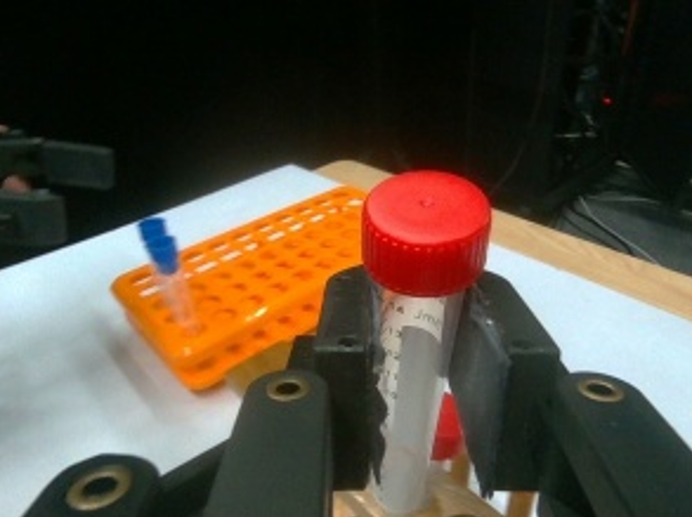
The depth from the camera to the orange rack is 39.4 centimetres.
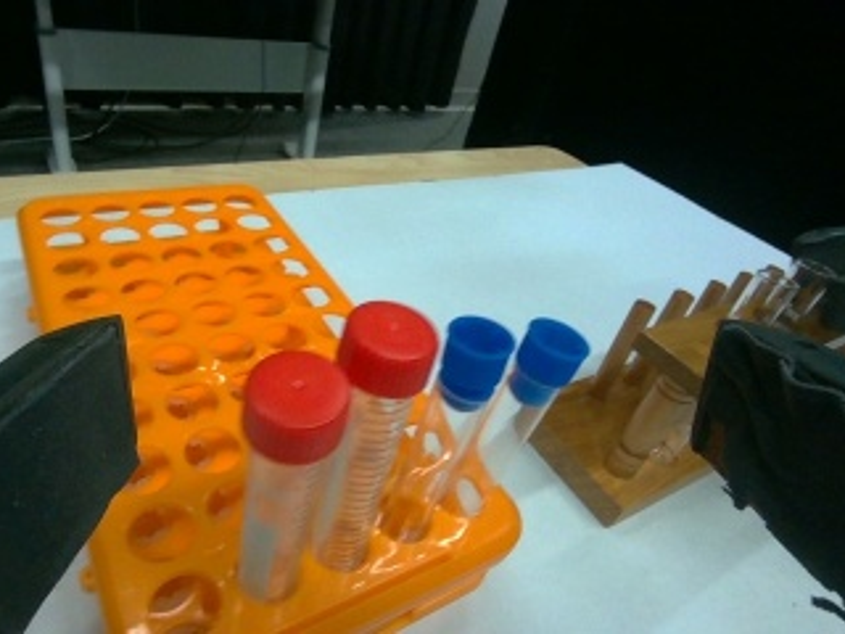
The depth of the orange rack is 26.9 centimetres.
